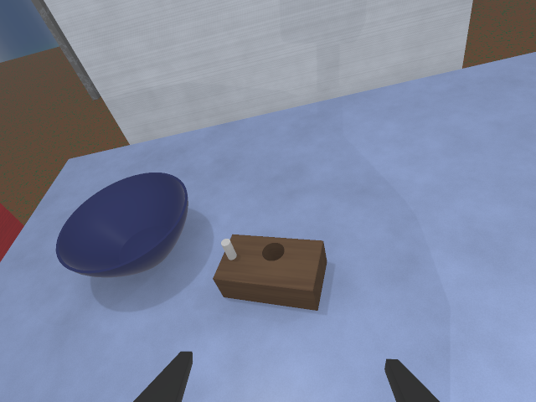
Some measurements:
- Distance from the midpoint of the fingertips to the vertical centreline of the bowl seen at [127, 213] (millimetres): 234 mm
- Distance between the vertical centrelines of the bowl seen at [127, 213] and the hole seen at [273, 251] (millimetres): 150 mm
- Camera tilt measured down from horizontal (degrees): 42 deg
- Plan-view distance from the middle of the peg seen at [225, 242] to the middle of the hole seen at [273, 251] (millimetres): 35 mm
